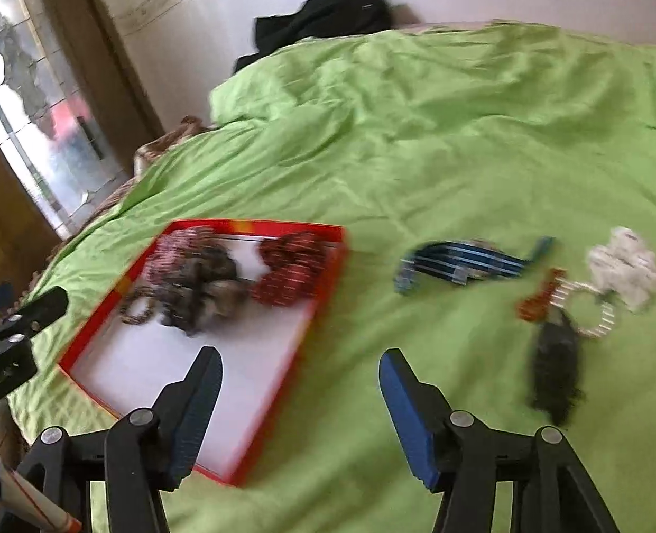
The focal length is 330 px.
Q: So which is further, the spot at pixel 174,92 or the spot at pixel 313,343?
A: spot at pixel 174,92
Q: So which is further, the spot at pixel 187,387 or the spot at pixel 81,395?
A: spot at pixel 81,395
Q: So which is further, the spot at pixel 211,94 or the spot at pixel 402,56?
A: spot at pixel 211,94
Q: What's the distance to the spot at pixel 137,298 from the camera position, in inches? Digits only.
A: 13.9
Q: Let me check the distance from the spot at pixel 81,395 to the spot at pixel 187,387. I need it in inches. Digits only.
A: 12.0
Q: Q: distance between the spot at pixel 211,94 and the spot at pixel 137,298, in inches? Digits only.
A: 22.9
